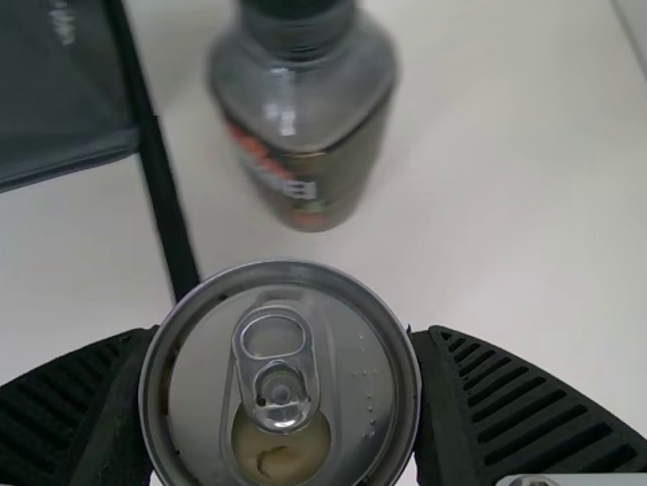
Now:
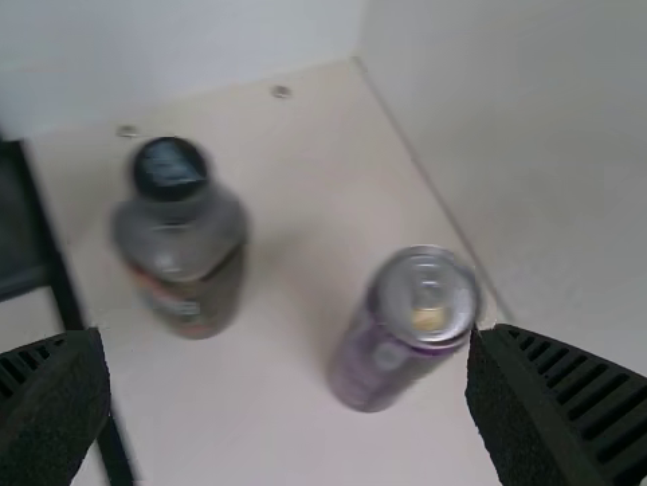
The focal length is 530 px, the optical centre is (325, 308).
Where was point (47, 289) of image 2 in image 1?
[138, 159]
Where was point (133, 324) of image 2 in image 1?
[234, 205]
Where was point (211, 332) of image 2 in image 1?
[327, 224]
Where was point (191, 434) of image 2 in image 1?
hidden
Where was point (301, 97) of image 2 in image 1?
out of view
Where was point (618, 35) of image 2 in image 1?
out of view
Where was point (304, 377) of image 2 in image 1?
[434, 291]
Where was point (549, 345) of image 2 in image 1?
on the gripper
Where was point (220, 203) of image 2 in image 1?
[360, 36]
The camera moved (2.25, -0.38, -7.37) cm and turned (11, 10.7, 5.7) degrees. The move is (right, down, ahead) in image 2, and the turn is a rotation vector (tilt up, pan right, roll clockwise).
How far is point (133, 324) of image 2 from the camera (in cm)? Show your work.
In image 1: (234, 205)
Lens distortion: small
With the camera's turn undone = (234, 205) rotated by (-11, -10.7, -5.7) degrees = (125, 320)
Disparity in x = 125 - 133 = -8 px, too small to triangulate
Depth ≈ 38.0 cm
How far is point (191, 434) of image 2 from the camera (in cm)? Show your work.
In image 1: hidden, so can't triangulate
Depth ≈ 35.8 cm
